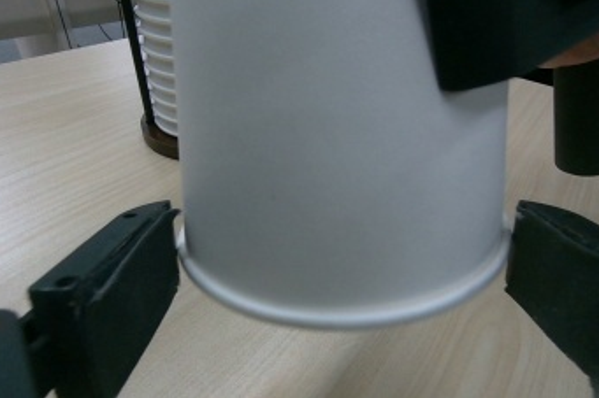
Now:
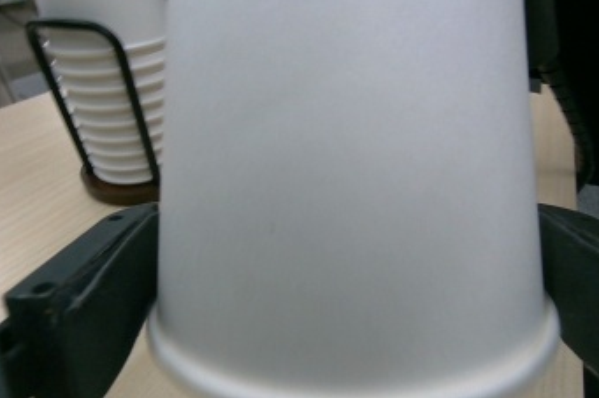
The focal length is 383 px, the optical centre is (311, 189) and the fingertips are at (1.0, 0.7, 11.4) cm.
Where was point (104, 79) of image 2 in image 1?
[169, 30]
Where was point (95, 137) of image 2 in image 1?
[162, 87]
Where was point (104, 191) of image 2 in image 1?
[162, 142]
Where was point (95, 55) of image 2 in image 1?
[167, 3]
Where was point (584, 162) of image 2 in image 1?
out of view
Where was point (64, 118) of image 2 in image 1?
[135, 65]
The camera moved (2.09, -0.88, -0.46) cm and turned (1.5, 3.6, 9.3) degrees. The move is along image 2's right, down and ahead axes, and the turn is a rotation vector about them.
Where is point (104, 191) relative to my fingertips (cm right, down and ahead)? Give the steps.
Match in image 1: (162, 142)
Lens distortion: small
Without the rotation = (162, 142) rotated by (-1.5, -3.6, -9.3) degrees = (129, 178)
Shift in x = 129 - 104 = 25 px
Pixels from centre = 129 - 311 = -182 px
Depth = (focal length * move right - pixels from centre * move ahead) / shift = (383 * 2.09 - (-182) * (-0.46)) / 25 = (800.47 - 83.72) / 25 = 716.75 / 25 = 28.7 cm
Right of the camera: about -15.7 cm
Down from the camera: about 0.2 cm
From the fingertips = (right, down, depth) - fingertips = (-15.7, 0.2, 28.7) - (1.0, 0.7, 11.4) = (-16.7, -0.5, 17.3) cm
Between the fingers? no
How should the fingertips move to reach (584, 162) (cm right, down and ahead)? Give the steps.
Match in image 1: out of view, so can't triangulate
Depth by eye: about 28.5 cm
Right of the camera: about 20.5 cm
Down from the camera: about -2.1 cm
From the fingertips = (right, down, depth) - fingertips = (20.5, -2.1, 28.5) - (1.0, 0.7, 11.4) = (19.5, -2.8, 17.1) cm
Between the fingers? no
